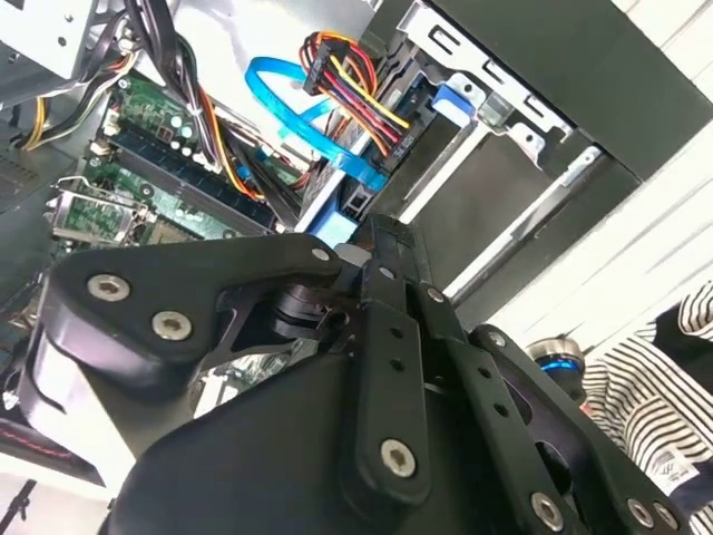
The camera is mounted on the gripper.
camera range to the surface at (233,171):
308 millimetres.
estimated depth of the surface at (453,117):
184 millimetres.
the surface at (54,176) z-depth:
334 millimetres.
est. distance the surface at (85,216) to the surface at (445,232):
305 millimetres.
